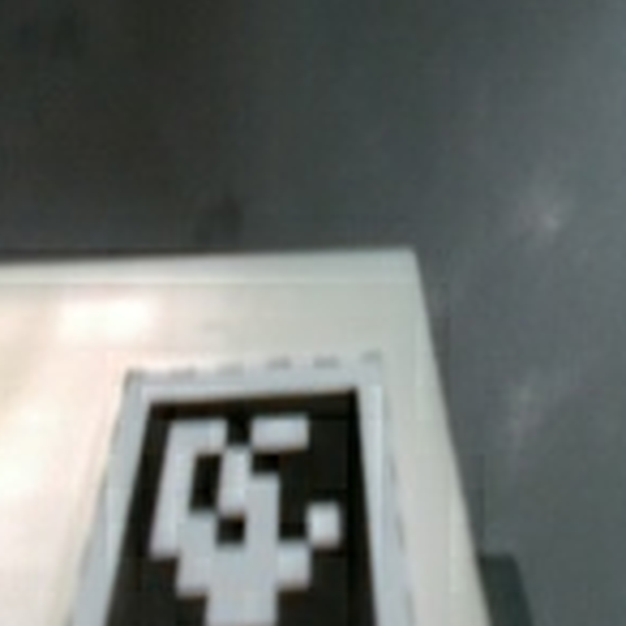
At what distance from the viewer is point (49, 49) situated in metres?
0.138

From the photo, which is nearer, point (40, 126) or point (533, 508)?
point (40, 126)

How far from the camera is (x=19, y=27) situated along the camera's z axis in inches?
5.38

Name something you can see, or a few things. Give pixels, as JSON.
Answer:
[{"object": "tray", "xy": [6, 413]}, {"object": "black-and-white tag", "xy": [242, 533]}]

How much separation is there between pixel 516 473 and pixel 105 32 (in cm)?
11.1

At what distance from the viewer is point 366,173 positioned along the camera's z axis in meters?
0.146

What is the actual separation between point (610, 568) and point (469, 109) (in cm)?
8.1

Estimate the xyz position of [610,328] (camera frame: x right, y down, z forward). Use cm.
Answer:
(6.9, 0.2, 15.8)

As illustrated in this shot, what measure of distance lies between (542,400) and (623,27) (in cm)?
5.2

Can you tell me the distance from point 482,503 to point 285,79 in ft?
0.256

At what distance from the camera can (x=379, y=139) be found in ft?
0.474

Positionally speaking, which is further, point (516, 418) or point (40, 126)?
point (516, 418)

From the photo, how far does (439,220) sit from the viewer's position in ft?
0.491

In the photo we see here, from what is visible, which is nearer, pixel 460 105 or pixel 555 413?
pixel 460 105

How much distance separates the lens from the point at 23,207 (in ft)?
0.483

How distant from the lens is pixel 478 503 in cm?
17.0

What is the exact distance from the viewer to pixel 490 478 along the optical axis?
0.168 m

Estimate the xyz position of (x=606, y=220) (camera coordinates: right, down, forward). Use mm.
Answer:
(66, -12, 150)
